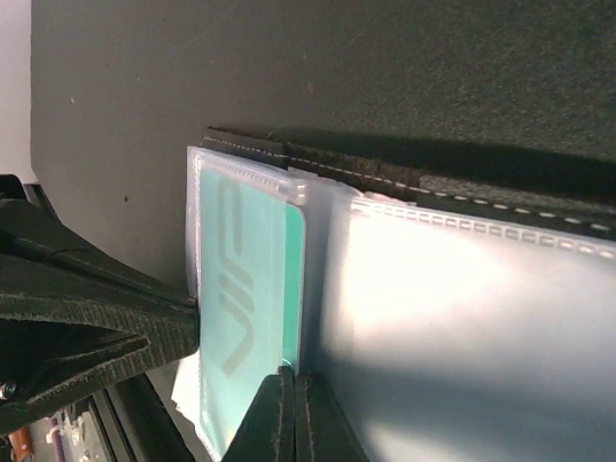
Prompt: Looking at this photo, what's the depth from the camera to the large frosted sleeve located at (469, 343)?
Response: 0.076 meters.

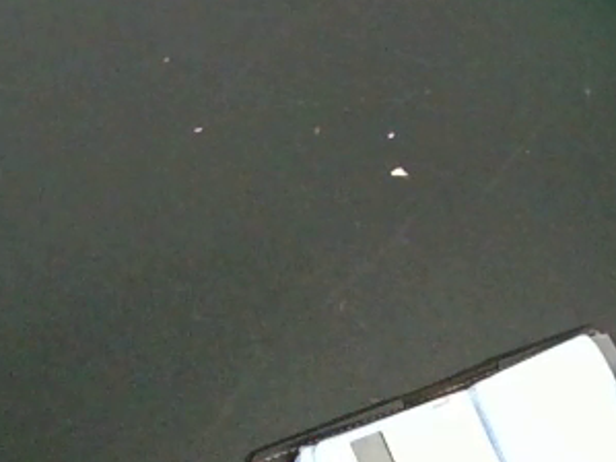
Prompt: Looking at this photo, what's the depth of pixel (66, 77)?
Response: 0.307 meters.

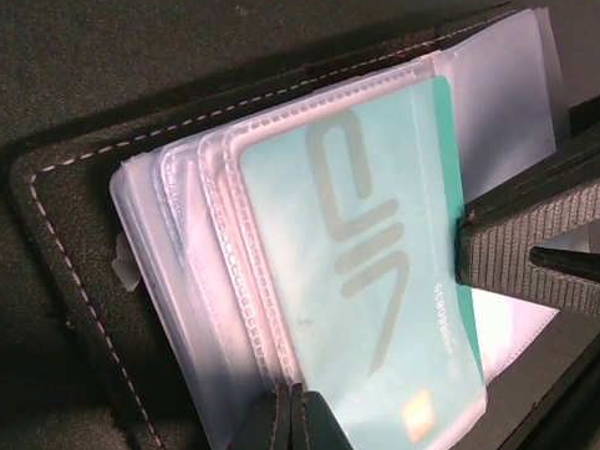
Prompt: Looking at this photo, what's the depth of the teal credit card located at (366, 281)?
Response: 0.102 meters.

